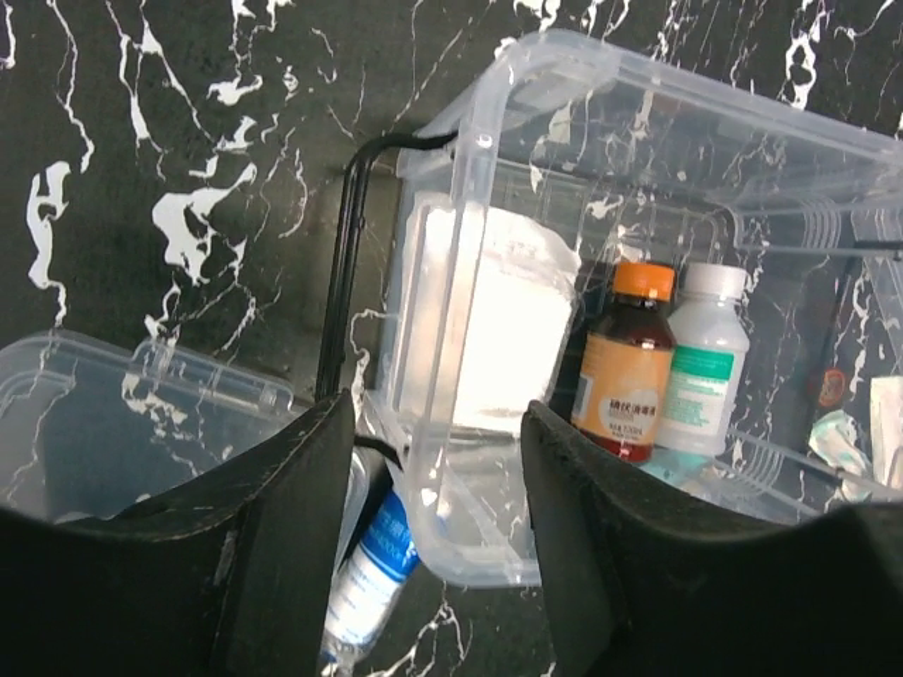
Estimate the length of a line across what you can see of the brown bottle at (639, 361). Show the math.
True span ≈ 4.1 cm
Endpoints: (586, 351), (669, 368)
Span in the image = √((669 − 586)² + (368 − 351)²) = 85 px
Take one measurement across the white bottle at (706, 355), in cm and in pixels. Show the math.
True span ≈ 9.9 cm
Endpoints: (696, 453), (716, 265)
Span in the image = √((716 − 696)² + (453 − 265)²) = 189 px
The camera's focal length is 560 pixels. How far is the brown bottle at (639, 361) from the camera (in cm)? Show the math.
Depth = focal length × true span / span in the image = 560 × 4.1 / 85 = 27.0 cm
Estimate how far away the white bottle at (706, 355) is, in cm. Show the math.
Depth = focal length × true span / span in the image = 560 × 9.9 / 189 = 29.3 cm
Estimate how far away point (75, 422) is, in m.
0.242
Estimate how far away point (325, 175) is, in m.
0.254
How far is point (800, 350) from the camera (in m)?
0.357
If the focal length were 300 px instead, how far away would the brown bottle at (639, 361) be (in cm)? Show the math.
Depth = focal length × true span / span in the image = 300 × 4.1 / 85 = 14.5 cm
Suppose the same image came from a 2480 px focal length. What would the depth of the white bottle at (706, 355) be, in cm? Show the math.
Depth = focal length × true span / span in the image = 2480 × 9.9 / 189 = 129.9 cm
